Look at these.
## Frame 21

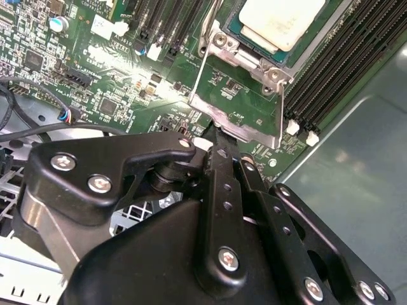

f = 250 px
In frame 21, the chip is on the left.
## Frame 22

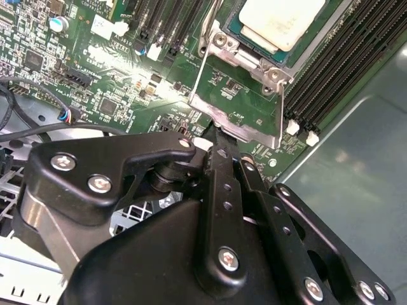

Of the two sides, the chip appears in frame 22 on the left.
